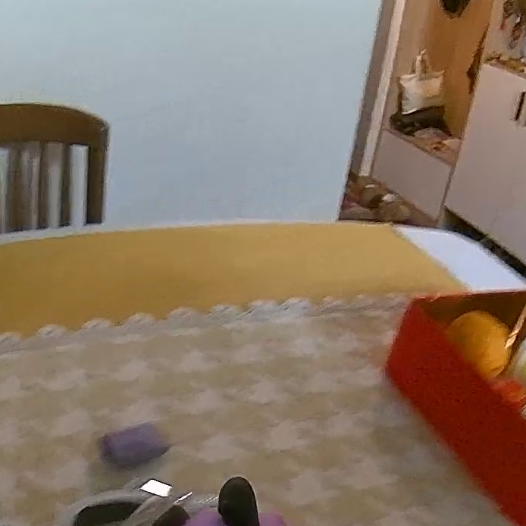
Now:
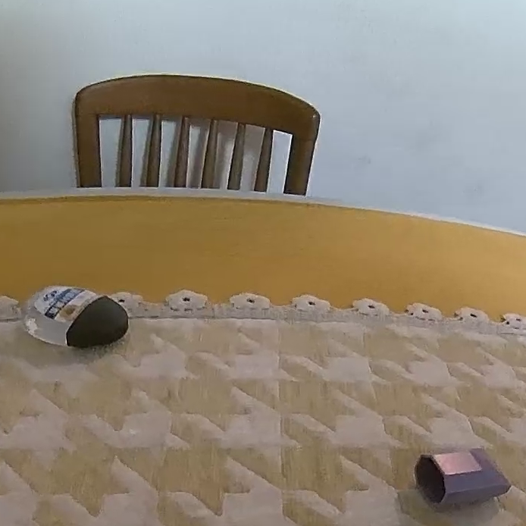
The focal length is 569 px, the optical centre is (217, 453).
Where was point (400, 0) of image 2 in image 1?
[187, 0]
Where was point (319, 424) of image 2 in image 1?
[43, 425]
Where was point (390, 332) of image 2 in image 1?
[107, 343]
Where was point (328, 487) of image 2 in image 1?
[44, 467]
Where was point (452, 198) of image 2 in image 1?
[252, 174]
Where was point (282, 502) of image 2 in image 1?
[13, 481]
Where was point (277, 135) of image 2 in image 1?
[75, 148]
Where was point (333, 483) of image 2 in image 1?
[48, 463]
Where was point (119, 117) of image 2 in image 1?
out of view
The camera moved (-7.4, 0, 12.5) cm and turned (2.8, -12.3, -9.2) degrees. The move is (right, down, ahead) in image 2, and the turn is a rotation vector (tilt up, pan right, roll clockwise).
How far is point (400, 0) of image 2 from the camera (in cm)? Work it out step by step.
Match in image 1: (187, 0)
Lens distortion: too large to triangulate
Depth ≈ 77.9 cm
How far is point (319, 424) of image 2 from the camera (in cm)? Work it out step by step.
Match in image 1: (43, 425)
Lens distortion: too large to triangulate
Depth ≈ 23.5 cm
